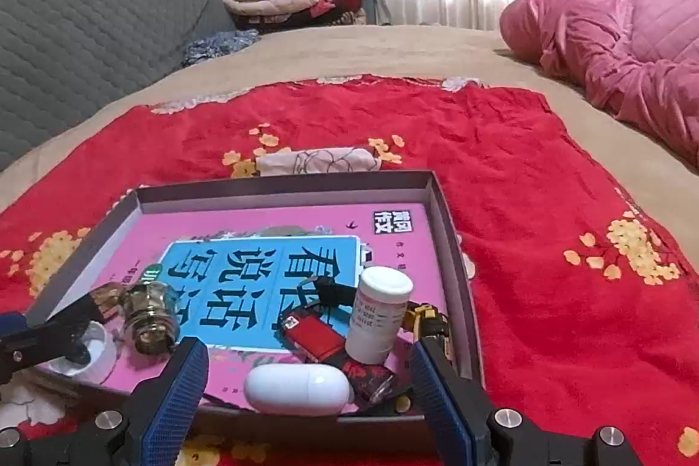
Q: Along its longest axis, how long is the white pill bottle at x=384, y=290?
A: roughly 52 millimetres
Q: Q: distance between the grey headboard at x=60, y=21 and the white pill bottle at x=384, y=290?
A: roughly 1116 millimetres
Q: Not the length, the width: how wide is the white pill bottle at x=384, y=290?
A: roughly 25 millimetres
